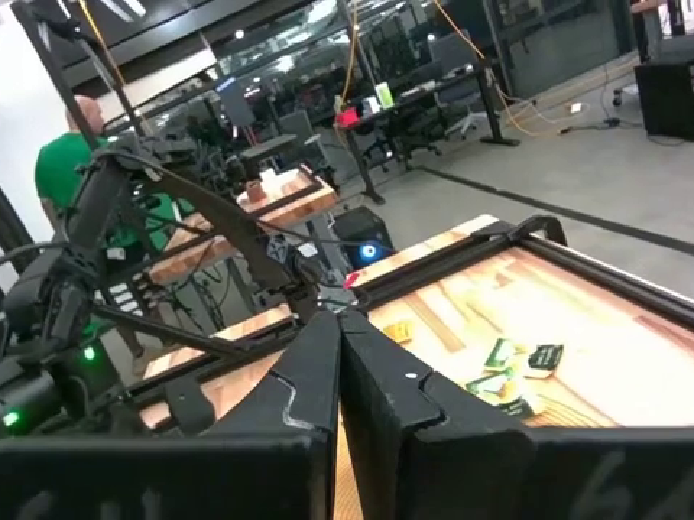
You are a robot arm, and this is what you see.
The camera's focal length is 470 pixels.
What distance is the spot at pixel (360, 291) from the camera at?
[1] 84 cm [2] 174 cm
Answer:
1
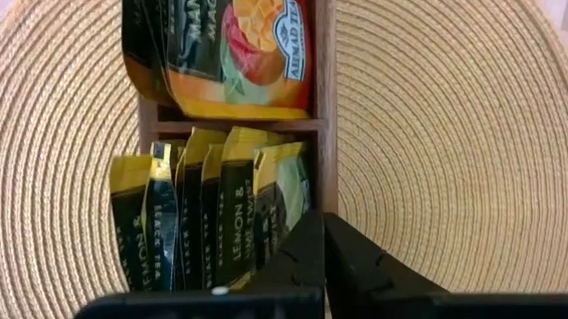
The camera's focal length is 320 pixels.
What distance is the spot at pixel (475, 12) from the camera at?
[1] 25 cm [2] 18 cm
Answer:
2
